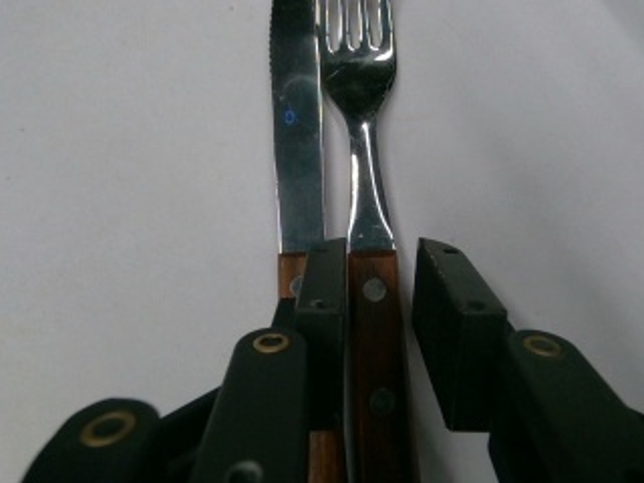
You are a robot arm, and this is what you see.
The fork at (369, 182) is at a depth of 12 centimetres.
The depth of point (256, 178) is 13 centimetres.
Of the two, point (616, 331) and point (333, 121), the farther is point (333, 121).
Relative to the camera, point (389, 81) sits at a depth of 13 centimetres.
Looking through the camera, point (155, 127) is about 14 centimetres away.
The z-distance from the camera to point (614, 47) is 13 centimetres.
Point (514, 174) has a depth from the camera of 12 centimetres.
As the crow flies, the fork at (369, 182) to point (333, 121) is 2 centimetres.
